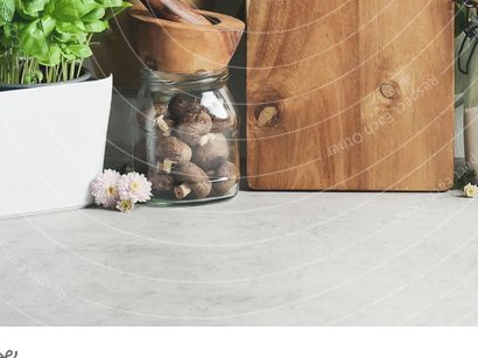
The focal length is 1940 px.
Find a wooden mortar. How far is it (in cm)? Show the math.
Pixel: (185, 42)
Opposite edges: (133, 41), (237, 44)
Span in pixels = √((237 - 133)² + (44 - 41)²) = 104 px
Physical span ≈ 8.9 cm
Depth = focal length · physical span / span in pixels = 1940 · 8.9 / 104 = 166.0 cm
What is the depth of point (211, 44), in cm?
167.0
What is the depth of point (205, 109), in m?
1.68
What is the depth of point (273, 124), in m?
1.72
